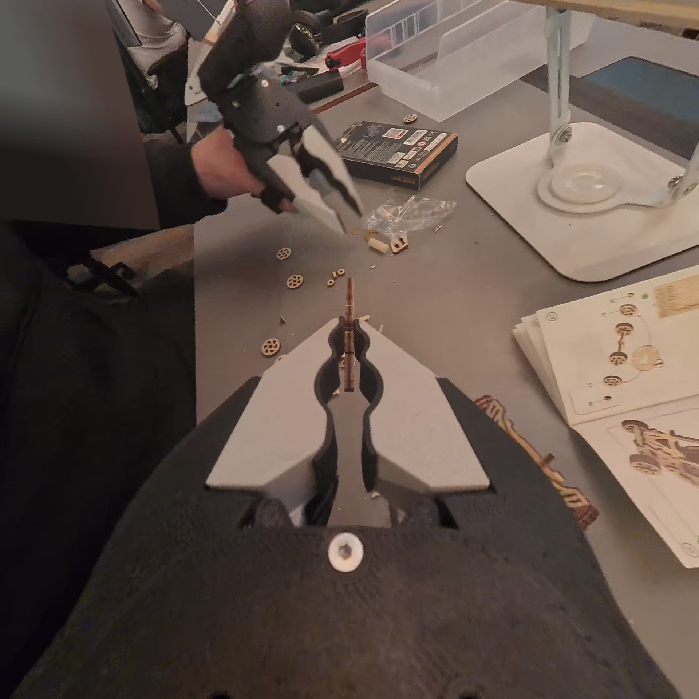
**Question:** Give me the direct distance from the surface at [241, 249] to the surface at [454, 412].
A. 427 millimeters
B. 841 millimeters
C. 217 millimeters
**Answer:** A. 427 millimeters

**Question:** Compute the depth of the surface at [518, 102] in camera coordinates.
A. 674 millimeters
B. 176 millimeters
C. 431 millimeters
D. 276 millimeters
**Answer:** C. 431 millimeters

**Question:** Does the surface at [454, 412] or the surface at [172, 420] sit farther from the camera?
A. the surface at [172, 420]
B. the surface at [454, 412]
**Answer:** A. the surface at [172, 420]

**Question:** Does the surface at [485, 409] or the surface at [546, 500] sit farther from the camera?
A. the surface at [485, 409]
B. the surface at [546, 500]
**Answer:** A. the surface at [485, 409]

**Question:** I'd like the distance from the camera to the surface at [40, 297].
A. 455 millimeters
B. 246 millimeters
**Answer:** B. 246 millimeters

